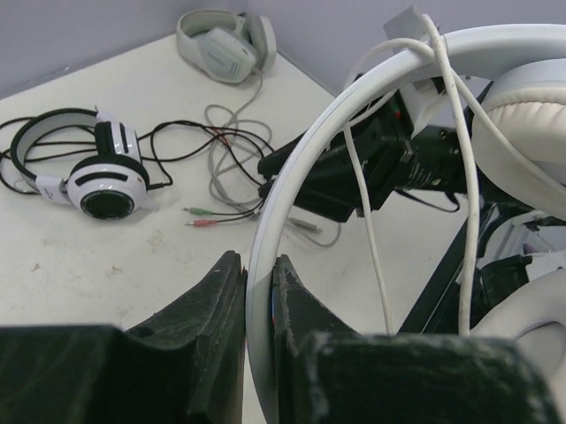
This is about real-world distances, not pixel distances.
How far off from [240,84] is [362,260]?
1.401ft

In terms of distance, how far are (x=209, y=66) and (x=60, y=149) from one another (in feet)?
1.02

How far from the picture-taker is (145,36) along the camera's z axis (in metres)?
0.76

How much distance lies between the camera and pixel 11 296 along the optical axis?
1.475 ft

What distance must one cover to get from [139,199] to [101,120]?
0.487 feet

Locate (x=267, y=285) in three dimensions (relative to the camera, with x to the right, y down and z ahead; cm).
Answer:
(-0.5, 2.2, 11.5)

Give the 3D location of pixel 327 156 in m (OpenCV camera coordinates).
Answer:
(0.035, -0.044, 0.305)

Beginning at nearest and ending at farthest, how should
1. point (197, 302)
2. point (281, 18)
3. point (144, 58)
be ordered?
point (197, 302) < point (144, 58) < point (281, 18)

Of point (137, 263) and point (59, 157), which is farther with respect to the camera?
point (59, 157)

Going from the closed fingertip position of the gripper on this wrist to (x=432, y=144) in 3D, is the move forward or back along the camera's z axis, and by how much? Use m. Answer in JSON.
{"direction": "forward", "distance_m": 0.153}

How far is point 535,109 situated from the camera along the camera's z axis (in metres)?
0.13

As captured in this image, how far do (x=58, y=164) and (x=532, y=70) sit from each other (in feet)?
1.98

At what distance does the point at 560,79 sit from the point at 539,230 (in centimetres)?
80.1

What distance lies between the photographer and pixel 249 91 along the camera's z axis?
77.5cm

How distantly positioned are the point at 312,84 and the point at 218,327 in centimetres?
83.3

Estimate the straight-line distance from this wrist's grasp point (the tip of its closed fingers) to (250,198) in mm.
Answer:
488

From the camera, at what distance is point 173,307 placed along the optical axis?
0.09 meters

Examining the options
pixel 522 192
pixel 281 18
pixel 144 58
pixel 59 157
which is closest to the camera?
pixel 522 192

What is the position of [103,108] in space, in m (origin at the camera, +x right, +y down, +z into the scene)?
(-0.307, -0.177, 0.643)

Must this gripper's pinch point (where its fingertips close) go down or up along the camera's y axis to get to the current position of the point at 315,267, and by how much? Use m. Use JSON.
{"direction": "down", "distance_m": 0.068}

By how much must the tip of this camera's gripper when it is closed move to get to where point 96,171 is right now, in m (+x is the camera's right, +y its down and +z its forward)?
(-0.222, -0.069, 0.319)

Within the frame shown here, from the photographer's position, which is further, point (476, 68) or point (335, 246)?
point (335, 246)

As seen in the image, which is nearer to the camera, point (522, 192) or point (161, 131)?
point (522, 192)

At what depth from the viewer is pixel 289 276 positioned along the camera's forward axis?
0.366 ft

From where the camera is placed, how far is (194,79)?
29.33 inches

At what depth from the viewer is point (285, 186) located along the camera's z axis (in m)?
0.13

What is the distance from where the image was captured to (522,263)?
0.51 m
